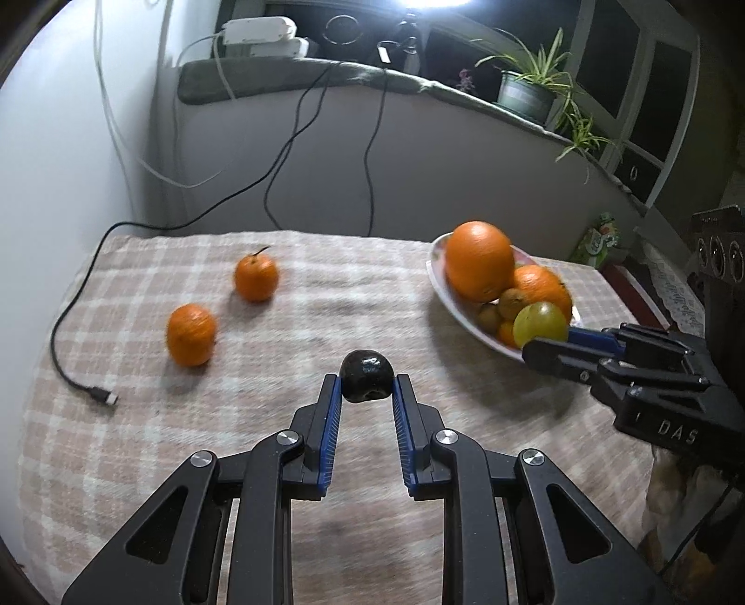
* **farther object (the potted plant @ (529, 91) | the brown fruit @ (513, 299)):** the potted plant
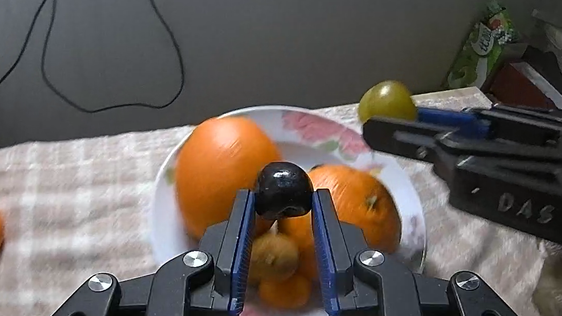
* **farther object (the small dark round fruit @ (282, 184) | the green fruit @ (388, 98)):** the green fruit
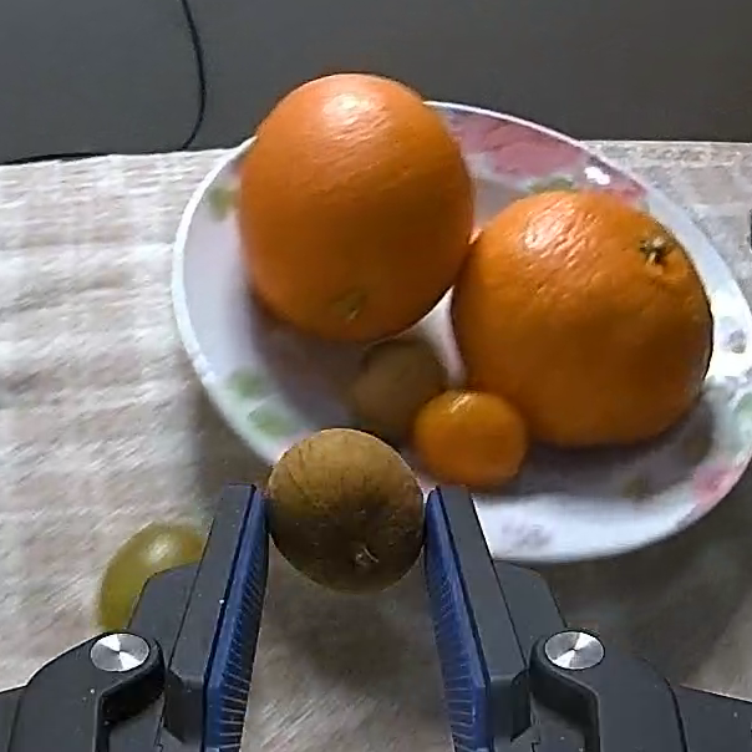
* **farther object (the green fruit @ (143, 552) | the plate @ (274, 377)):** the plate
